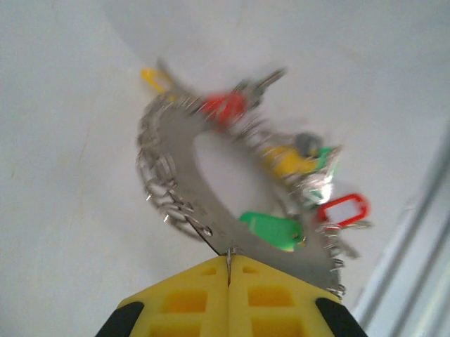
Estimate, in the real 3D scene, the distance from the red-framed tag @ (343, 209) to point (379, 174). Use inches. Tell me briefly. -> A straight line from the red-framed tag @ (343, 209) to point (379, 174) would be 1.9 inches long.
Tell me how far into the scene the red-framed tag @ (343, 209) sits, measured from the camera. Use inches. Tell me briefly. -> The z-distance from the camera to the red-framed tag @ (343, 209) is 9.2 inches.
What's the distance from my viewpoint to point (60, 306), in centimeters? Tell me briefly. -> Relative to the camera, point (60, 306) sits at a depth of 19.4 centimeters.
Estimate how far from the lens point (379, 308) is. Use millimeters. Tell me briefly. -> From where the picture was taken, point (379, 308) is about 232 millimeters away.
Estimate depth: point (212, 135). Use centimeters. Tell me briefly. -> Seen from the camera, point (212, 135) lies at a depth of 22.3 centimeters.
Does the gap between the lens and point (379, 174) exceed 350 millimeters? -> Nope.
